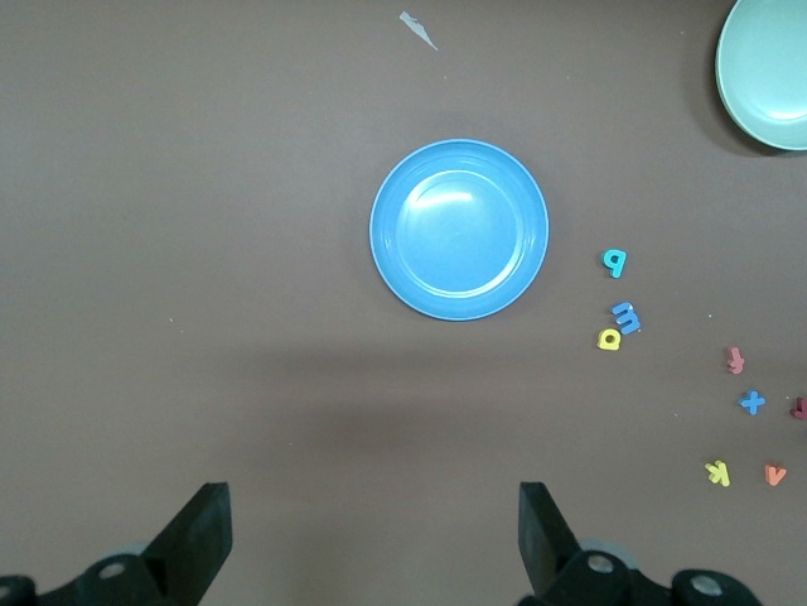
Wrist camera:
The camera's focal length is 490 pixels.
**From what the wrist cam shows, up or down to be dead-on the blue plate @ column 458, row 220?**
Up

**how much to nudge the hand left or right for the blue plate @ column 458, row 220
(Unit: cm)**
Right by 6.7cm

